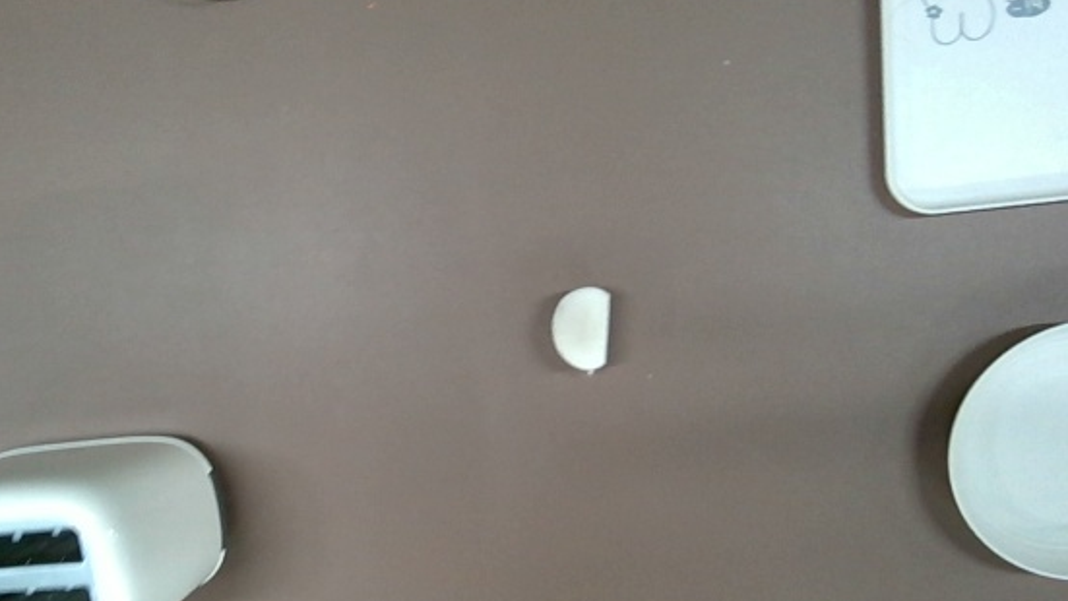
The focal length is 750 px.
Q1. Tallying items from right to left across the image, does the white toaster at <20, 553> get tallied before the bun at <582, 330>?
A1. No

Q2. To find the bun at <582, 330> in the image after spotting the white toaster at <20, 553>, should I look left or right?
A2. Right

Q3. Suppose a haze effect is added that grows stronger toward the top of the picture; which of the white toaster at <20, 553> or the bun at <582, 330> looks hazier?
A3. The bun

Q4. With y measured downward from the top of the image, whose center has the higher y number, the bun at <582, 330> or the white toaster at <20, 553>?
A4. The white toaster

